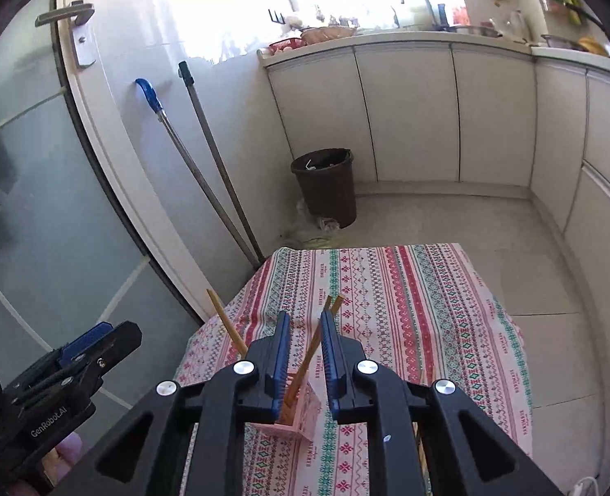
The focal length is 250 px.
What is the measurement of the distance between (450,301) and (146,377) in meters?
0.584

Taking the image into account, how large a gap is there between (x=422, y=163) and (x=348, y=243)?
0.511 metres

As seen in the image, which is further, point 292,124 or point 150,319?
point 292,124

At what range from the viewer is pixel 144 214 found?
15.39 inches

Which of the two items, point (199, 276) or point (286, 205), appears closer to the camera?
point (199, 276)

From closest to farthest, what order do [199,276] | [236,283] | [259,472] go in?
[259,472] < [199,276] < [236,283]

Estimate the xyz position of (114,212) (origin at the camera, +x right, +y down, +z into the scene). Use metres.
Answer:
(-0.330, -0.066, 0.344)

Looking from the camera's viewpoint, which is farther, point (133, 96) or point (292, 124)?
point (292, 124)

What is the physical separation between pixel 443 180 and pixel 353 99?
54.8 centimetres

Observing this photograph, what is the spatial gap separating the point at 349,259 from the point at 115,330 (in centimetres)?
46.5

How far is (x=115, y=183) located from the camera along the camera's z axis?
326mm

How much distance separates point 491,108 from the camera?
0.709 meters

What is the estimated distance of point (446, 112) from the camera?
0.814 metres

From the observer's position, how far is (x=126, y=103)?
0.397 meters

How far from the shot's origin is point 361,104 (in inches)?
36.43

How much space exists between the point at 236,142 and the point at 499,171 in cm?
112.9

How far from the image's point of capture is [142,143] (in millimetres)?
459

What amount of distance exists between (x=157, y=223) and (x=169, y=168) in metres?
0.202

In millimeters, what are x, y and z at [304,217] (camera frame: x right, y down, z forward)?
(-4, -128, 1075)

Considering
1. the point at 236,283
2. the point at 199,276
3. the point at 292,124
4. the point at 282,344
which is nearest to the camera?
the point at 282,344

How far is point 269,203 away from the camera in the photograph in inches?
39.70

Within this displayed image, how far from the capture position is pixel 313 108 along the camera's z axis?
1005 millimetres

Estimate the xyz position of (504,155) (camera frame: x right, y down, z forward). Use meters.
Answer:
(0.887, -0.424, 0.810)
